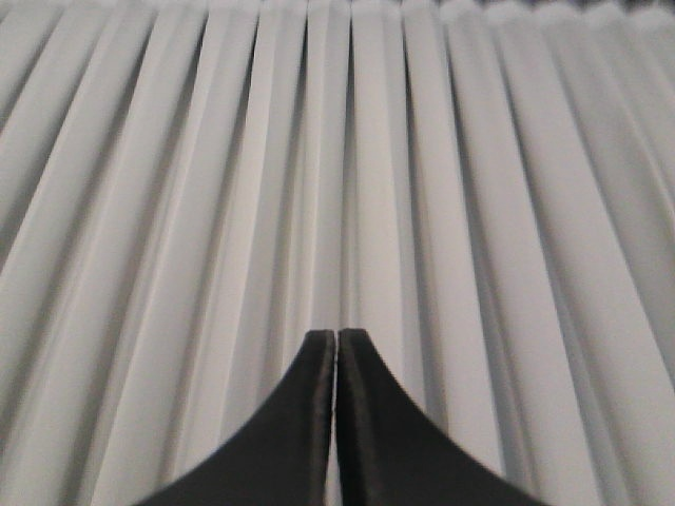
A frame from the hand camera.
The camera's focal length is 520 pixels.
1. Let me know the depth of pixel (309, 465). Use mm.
About 65 millimetres.
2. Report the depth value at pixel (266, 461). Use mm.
66 millimetres from the camera.
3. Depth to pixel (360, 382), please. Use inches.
Maybe 3.5 inches.
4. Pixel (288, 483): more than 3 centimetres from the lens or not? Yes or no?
Yes
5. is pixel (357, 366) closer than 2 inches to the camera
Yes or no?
No
